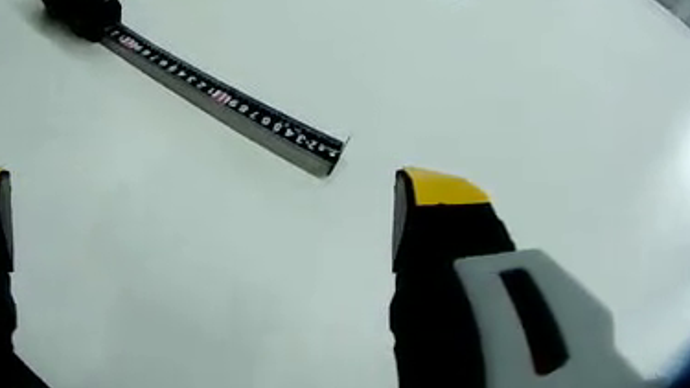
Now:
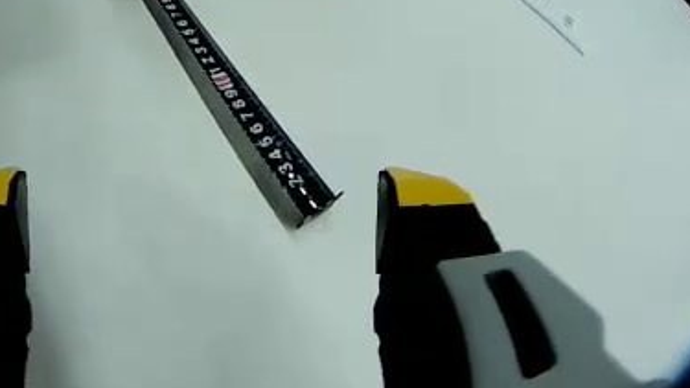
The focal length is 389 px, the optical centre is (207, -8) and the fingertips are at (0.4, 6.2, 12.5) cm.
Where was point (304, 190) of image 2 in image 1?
[321, 147]
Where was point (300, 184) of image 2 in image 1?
[317, 145]
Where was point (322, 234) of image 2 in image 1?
[343, 173]
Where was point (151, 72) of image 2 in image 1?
[158, 110]
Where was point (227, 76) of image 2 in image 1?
[222, 92]
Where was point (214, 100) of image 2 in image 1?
[222, 113]
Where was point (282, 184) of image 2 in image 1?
[305, 149]
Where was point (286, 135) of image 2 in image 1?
[291, 118]
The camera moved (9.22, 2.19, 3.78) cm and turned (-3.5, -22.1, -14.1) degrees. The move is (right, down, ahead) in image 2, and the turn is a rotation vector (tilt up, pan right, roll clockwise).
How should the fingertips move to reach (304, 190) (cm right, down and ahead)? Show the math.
In image 1: (321, 147)
Lens distortion: significant, but it mostly cancels in the depth
Corrected for the turn = (321, 147) rotated by (3.5, 22.1, 14.1) degrees = (457, 194)
Shift in x = 457 - 304 = 153 px
Pixels from centre = 457 - 207 = 250 px
Depth = (focal length · move right - pixels from centre · move ahead) / shift = (389 · 9.22 - 250 · 3.78) / 153 = (3586.58 - 945) / 153 = 2641.58 / 153 = 17.3 cm
Right of the camera ≈ 4.9 cm
Down from the camera ≈ 9.9 cm
Offset = (right, down, depth) - fingertips = (4.9, 9.9, 17.3) - (0.4, 6.2, 12.5) = (4.5, 3.7, 4.8) cm
Between the fingers? no
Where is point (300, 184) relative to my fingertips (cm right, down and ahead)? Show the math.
In image 1: (317, 145)
Lens distortion: significant, but it mostly cancels in the depth
Corrected for the turn = (317, 145) rotated by (3.5, 22.1, 14.1) degrees = (452, 190)
Shift in x = 452 - 300 = 152 px
Pixels from centre = 452 - 207 = 245 px
Depth = (focal length · move right - pixels from centre · move ahead) / shift = (389 · 9.22 - 245 · 3.78) / 152 = (3586.58 - 926.1) / 152 = 2660.48 / 152 = 17.5 cm
Right of the camera ≈ 4.7 cm
Down from the camera ≈ 9.7 cm
Offset = (right, down, depth) - fingertips = (4.7, 9.7, 17.5) - (0.4, 6.2, 12.5) = (4.3, 3.5, 5.0) cm
Between the fingers? no
